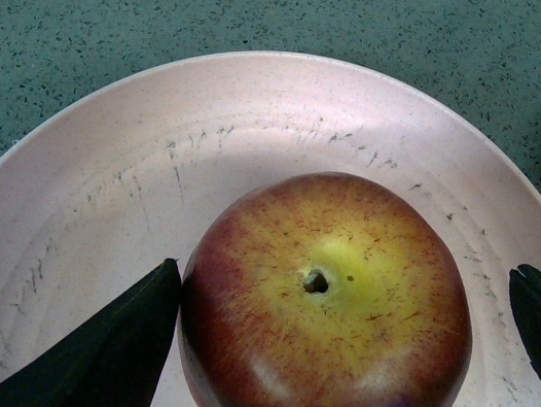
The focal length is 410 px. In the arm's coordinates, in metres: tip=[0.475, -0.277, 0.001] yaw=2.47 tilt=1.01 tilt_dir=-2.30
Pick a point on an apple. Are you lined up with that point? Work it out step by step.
Apple: at (323, 318)
Spot straight below the gripper: (339, 276)
Offset right in the image ≈ -0.006 m
Offset up in the image ≈ -0.013 m
Image right, in the arm's axes = (cos(yaw), sin(yaw)) = (cos(2.47), sin(2.47)) = (-0.783, 0.622)
Image up, in the arm's axes = (-sin(yaw), cos(yaw)) = (-0.622, -0.783)
Move = offset right × image right + offset up × image up = -0.006 × (-0.783, 0.622) + (-0.013) × (-0.622, -0.783) = (0.013, 0.006) m
Goal = tip + move = (0.475, -0.277) + (0.013, 0.006) = (0.488, -0.271) m
Length of the move = √(0.013² + 0.006²) = 0.014 m
Lined up (within 0.02 m)? 0.014 < 0.02, so yes
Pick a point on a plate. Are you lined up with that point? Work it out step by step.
Plate: at (113, 189)
Spot straight below the gripper: (339, 276)
Offset right in the image ≈ -0.079 m
Offset up in the image ≈ 0.047 m
Image right, in the arm's axes = (cos(yaw), sin(yaw)) = (cos(2.47), sin(2.47)) = (-0.783, 0.622)
Image up, in the arm's axes = (-sin(yaw), cos(yaw)) = (-0.622, -0.783)
Move = offset right × image right + offset up × image up = -0.079 × (-0.783, 0.622) + 0.047 × (-0.622, -0.783) = (0.033, -0.086) m
Goal = tip + move = (0.475, -0.277) + (0.033, -0.086) = (0.508, -0.363) m
Length of the move = √(0.033² + (-0.086)²) = 0.092 m
Lined up (within 0.02 m)? 0.092 ≥ 0.02, so no
